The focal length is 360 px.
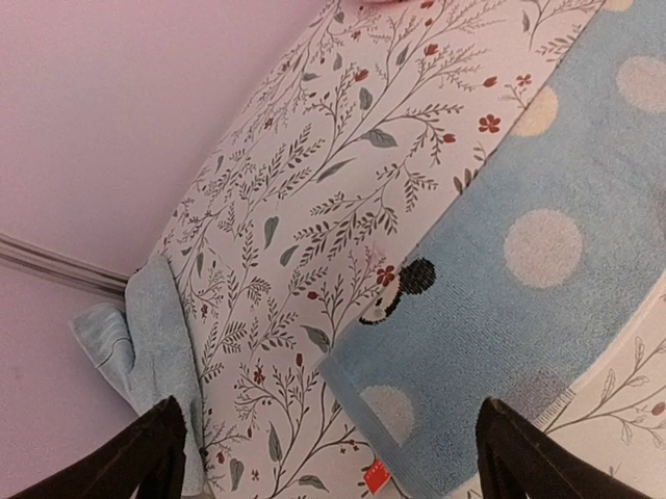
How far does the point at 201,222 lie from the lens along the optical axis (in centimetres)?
41.5

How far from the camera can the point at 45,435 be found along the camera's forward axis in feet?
0.81

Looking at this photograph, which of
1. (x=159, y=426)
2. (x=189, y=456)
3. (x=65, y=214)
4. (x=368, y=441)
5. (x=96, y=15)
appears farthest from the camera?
(x=65, y=214)

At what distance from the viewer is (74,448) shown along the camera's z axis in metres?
0.26

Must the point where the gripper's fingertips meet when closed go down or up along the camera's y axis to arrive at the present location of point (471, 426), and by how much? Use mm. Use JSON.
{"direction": "down", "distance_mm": 49}

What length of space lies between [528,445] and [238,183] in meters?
0.38

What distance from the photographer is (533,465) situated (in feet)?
0.20

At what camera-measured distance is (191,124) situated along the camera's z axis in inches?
17.52

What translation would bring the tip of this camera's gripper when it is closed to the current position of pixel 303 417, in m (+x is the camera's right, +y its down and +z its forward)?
(-0.020, 0.075, 0.146)

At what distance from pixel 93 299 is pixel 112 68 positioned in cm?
33.7

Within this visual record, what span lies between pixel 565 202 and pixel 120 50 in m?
0.47

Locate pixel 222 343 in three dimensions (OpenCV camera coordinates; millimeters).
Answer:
(-103, 95, 322)

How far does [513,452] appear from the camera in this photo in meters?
0.07

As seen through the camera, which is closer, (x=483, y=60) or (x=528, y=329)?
(x=528, y=329)

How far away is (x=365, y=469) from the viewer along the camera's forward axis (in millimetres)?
197

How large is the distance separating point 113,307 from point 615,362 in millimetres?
507

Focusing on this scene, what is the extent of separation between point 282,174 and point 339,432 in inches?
9.38

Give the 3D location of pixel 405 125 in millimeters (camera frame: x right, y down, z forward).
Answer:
(59, -94, 265)

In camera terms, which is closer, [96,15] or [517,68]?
[517,68]

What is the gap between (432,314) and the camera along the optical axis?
20.6cm

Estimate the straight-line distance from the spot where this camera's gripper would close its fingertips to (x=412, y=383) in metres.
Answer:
0.12

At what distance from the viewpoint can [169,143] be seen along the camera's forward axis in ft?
1.45

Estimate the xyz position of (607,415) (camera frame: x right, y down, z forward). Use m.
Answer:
(0.139, 0.085, 0.126)

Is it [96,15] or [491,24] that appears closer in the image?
[491,24]

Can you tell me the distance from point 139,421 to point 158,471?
1.8cm

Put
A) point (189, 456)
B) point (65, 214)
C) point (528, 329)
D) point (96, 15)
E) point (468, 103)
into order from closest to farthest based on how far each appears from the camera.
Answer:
point (528, 329)
point (468, 103)
point (189, 456)
point (96, 15)
point (65, 214)

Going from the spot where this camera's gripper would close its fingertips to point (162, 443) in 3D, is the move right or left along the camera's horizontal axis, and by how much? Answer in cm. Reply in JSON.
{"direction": "left", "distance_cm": 4.5}
